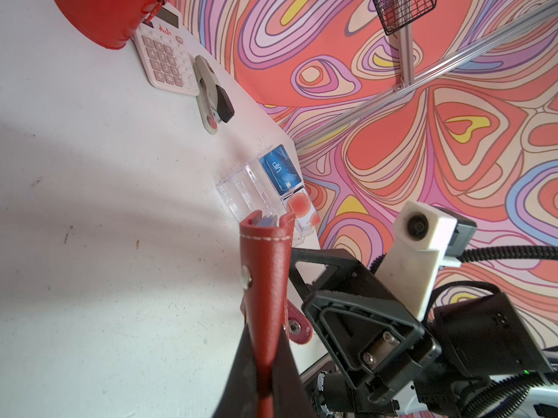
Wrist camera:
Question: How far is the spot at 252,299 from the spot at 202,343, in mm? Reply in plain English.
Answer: I'd say 282 millimeters.

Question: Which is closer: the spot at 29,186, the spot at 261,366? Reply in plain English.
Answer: The spot at 261,366 is in front.

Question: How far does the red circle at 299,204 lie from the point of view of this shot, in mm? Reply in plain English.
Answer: It's roughly 505 millimeters from the lens.

